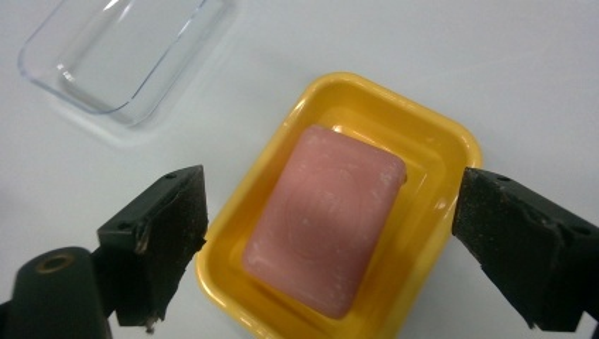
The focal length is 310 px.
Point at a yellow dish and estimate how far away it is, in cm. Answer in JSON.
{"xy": [344, 103], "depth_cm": 16.9}
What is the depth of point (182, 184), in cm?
8.2
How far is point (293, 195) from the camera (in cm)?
14.0
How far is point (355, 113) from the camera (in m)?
0.171
